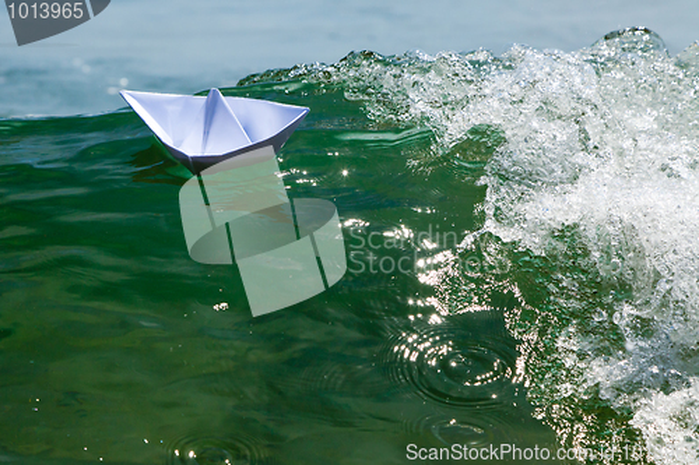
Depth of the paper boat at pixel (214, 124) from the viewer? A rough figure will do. 84 centimetres
